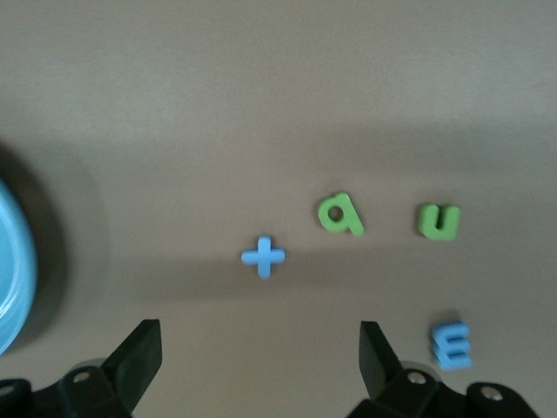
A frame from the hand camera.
is the gripper right of the small green letter at (346, 219)
Answer:
No
Relative to the claw's center line in the wrist camera, how far up or down is the small green letter at (346, 219) in millimetres?
Answer:
52 mm up
how much do i slide the jaws over and up or down so they're lined up on the blue plate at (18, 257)
Give it in millimetres.
Answer:
161 mm to the left and 28 mm up
Does the TCP fall short of the small green letter at (346, 219) after 200 mm along its heading?
Answer:
No
